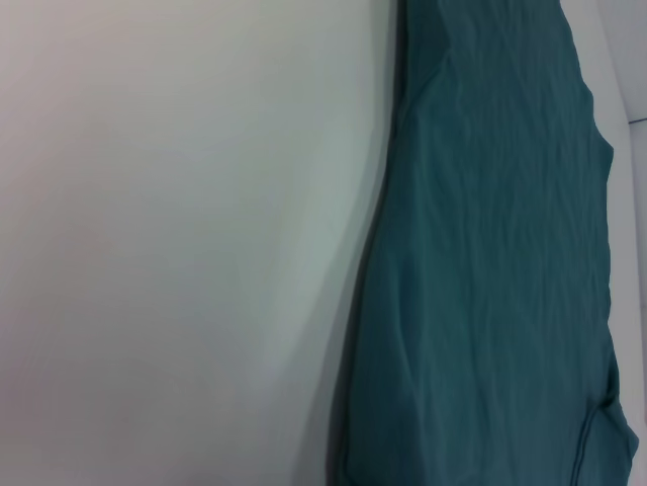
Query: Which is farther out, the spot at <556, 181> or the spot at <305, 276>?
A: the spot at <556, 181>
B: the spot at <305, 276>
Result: A: the spot at <556, 181>
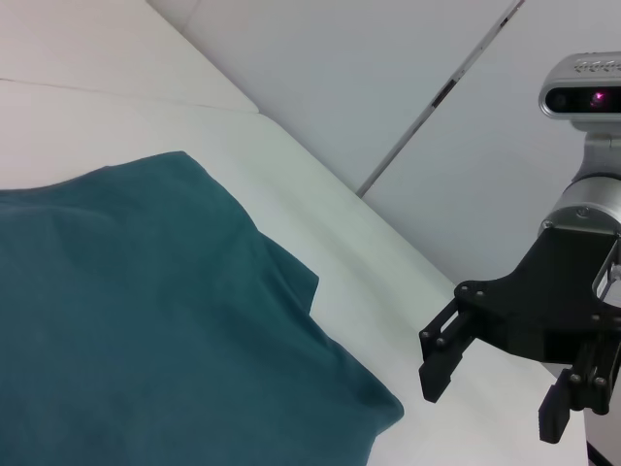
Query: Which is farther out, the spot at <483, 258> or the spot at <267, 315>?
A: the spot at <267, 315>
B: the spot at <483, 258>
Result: B: the spot at <483, 258>
